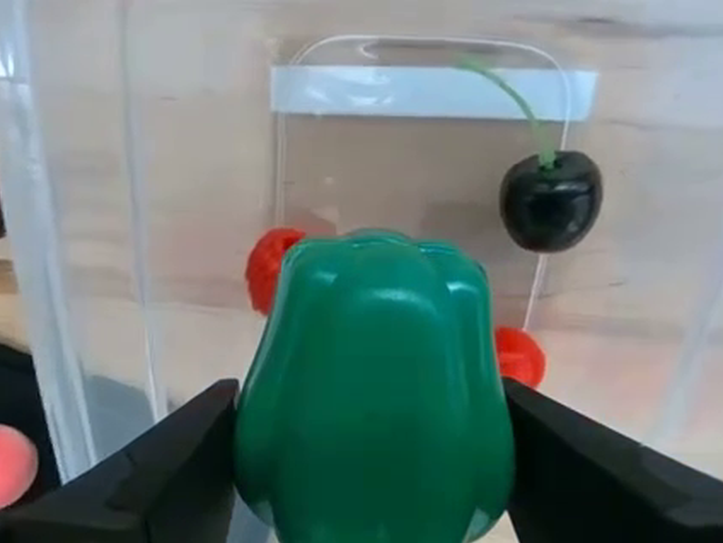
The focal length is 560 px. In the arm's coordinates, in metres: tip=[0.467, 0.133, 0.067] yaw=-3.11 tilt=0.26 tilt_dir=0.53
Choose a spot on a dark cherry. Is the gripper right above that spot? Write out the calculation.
Dark cherry: at (549, 197)
Going straight down, the gripper lands at: (371, 404)
Error right in the picture ~ 0.034 m
Error up in the picture ~ 0.030 m
Picture right, in the arm's axes = (cos(yaw), sin(yaw)) = (cos(-3.11), sin(-3.11)) = (-1.000, -0.032)
Picture up, in the arm's axes = (-sin(yaw), cos(yaw)) = (0.032, -1.000)
Move = error right * picture right + error up * picture up = 0.034 * (-1.000, -0.032) + 0.030 * (0.032, -1.000) = (-0.033, -0.031) m
Target = tip + move = (0.467, 0.133) + (-0.033, -0.031) = (0.434, 0.102) m
Length of the move = sqrt((-0.033)**2 + (-0.031)**2) = 0.045 m
Lined up (within 0.02 m)? 0.045 >= 0.02, so no
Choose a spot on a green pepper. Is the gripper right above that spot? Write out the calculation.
Green pepper: at (374, 458)
Going straight down, the gripper lands at: (371, 404)
Error right in the picture ~ 0.004 m
Error up in the picture ~ 0.012 m, ignoring height (the point only appears below the landing spot because of the viewpoint)
Picture right, in the arm's axes = (cos(yaw), sin(yaw)) = (cos(-3.11), sin(-3.11)) = (-1.000, -0.032)
Picture up, in the arm's axes = (-sin(yaw), cos(yaw)) = (0.032, -1.000)
Move = error right * picture right + error up * picture up = 0.004 * (-1.000, -0.032) + 0.012 * (0.032, -1.000) = (-0.004, -0.012) m
Target = tip + move = (0.467, 0.133) + (-0.004, -0.012) = (0.463, 0.121) m
Length of the move = sqrt((-0.004)**2 + (-0.012)**2) = 0.013 m
Lined up (within 0.02 m)? 0.013 < 0.02, so yes
